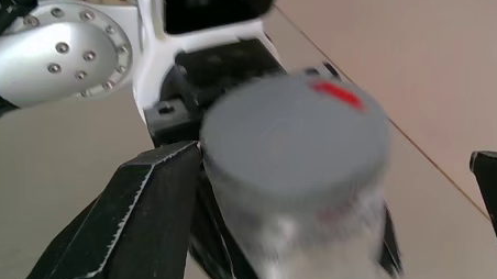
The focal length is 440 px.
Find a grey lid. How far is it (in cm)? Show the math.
Position in the image: (293, 141)
Endpoints: (204, 145), (388, 137)
Size in pixels = √((388 − 204)² + (145 − 137)²) = 184 px
Real size ≈ 4.5 cm
Distance = focal length × real size / size in pixels = 440 × 4.5 / 184 = 10.8 cm
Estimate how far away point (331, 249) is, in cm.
10.5
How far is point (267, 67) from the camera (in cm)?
15.7
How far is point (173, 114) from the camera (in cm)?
14.8
